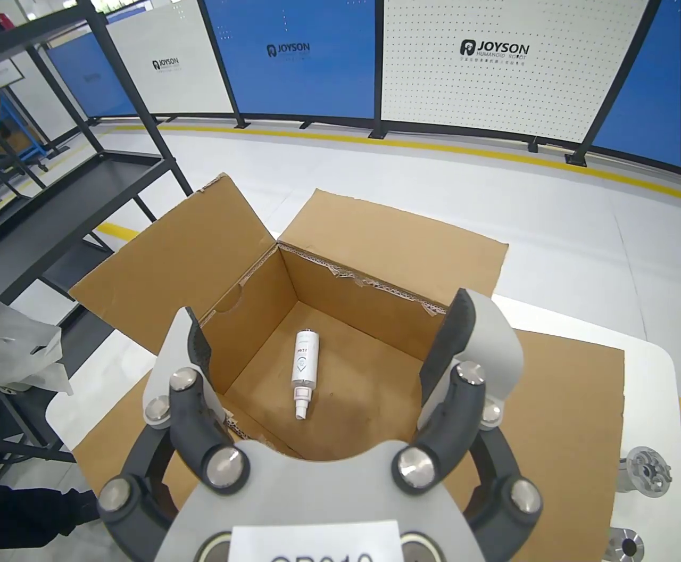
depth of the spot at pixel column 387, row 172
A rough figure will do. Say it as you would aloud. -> one hundred eighty-four centimetres
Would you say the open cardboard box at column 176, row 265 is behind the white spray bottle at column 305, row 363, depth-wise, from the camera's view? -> no
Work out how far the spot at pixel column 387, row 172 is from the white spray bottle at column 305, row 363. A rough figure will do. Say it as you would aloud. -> one hundred seventy-eight centimetres
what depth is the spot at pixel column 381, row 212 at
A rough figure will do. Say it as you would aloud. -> forty-two centimetres
